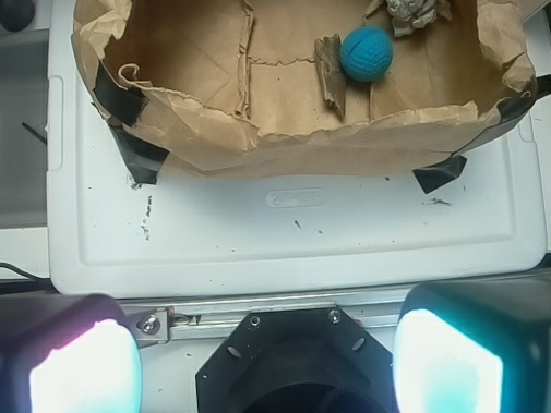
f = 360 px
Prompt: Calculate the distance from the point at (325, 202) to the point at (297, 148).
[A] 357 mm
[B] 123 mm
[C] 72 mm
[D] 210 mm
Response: [B]

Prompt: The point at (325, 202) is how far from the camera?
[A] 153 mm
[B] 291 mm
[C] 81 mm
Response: [B]

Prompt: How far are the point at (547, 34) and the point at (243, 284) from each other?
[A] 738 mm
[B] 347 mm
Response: [B]

